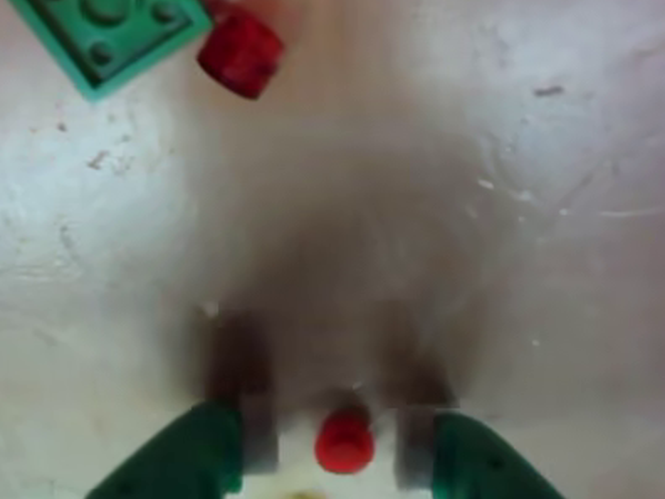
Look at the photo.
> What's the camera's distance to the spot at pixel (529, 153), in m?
0.054 meters.
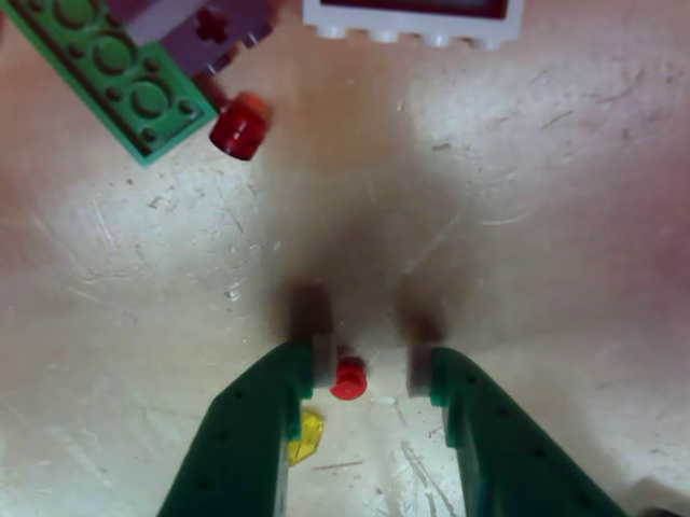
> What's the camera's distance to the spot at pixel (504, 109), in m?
0.047 meters.
